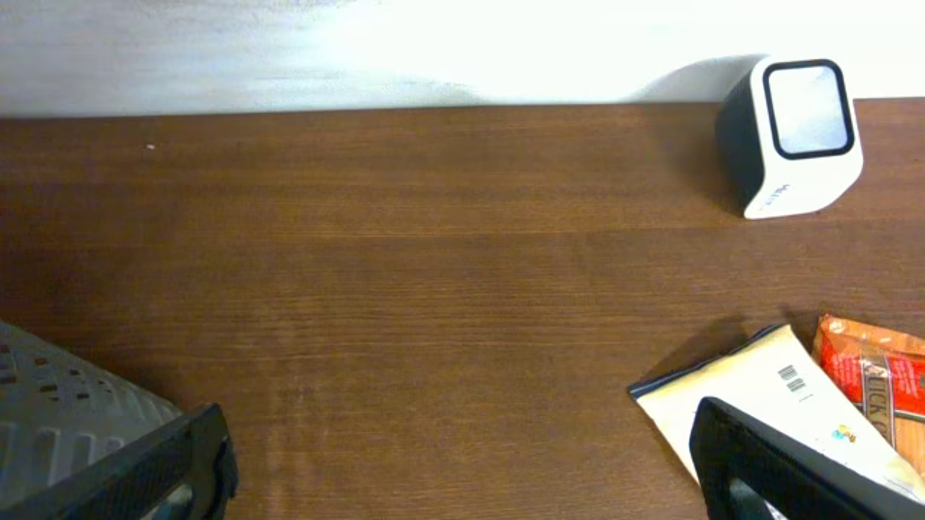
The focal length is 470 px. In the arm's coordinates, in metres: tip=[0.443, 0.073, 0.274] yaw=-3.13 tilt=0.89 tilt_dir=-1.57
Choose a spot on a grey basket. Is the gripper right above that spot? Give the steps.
Grey basket: at (75, 412)
Where the gripper would land: (458, 464)
Gap right in the image ≈ -0.180 m
Gap up in the image ≈ 0.017 m
Image right, in the arm's axes = (cos(yaw), sin(yaw)) = (cos(-3.13), sin(-3.13)) = (-1.000, -0.012)
Image up, in the arm's axes = (-sin(yaw), cos(yaw)) = (0.012, -1.000)
Move = gap right × image right + gap up × image up = -0.180 × (-1.000, -0.012) + 0.017 × (0.012, -1.000) = (0.180, -0.015) m
Target = tip + move = (0.443, 0.073) + (0.180, -0.015) = (0.623, 0.058) m
Length of the move = √(0.180² + (-0.015)²) = 0.181 m
Lined up (within 0.02 m)? 0.181 ≥ 0.02, so no
